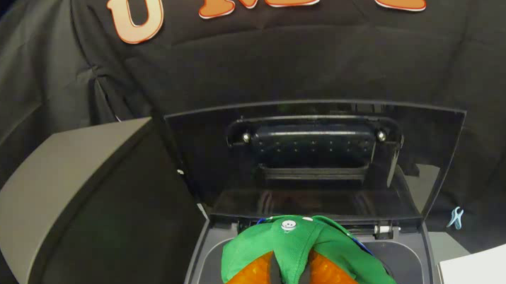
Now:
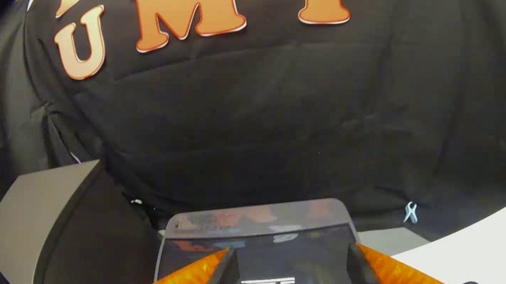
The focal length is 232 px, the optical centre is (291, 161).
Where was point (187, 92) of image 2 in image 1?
[250, 63]
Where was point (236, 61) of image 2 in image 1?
[306, 35]
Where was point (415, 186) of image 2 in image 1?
[466, 190]
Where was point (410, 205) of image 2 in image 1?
[457, 211]
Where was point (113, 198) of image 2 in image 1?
[158, 162]
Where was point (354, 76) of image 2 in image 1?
[427, 66]
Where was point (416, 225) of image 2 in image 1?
[458, 232]
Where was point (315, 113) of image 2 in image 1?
[383, 100]
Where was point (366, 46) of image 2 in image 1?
[440, 37]
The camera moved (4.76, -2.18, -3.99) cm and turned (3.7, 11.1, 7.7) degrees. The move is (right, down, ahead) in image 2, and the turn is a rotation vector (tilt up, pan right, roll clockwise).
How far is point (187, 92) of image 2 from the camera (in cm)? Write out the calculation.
Same point in image 1: (250, 63)
Lens distortion: too large to triangulate
Estimated depth ~ 72.1 cm
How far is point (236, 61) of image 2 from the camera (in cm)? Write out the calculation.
Same point in image 1: (306, 35)
Lens distortion: too large to triangulate
Estimated depth ~ 66.7 cm
